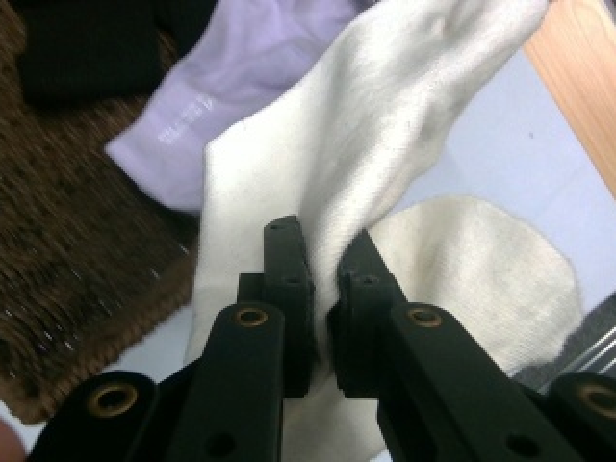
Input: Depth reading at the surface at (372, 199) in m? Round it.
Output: Roughly 0.10 m
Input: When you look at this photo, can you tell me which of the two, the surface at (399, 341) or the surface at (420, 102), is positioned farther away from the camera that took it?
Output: The surface at (420, 102)
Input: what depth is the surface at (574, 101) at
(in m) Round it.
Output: Roughly 0.30 m
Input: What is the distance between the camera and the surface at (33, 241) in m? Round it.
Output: Roughly 0.23 m
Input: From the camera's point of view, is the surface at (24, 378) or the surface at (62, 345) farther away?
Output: The surface at (62, 345)
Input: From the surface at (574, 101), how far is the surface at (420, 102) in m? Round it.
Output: Roughly 0.26 m
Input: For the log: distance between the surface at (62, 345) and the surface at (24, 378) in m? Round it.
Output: Roughly 0.04 m
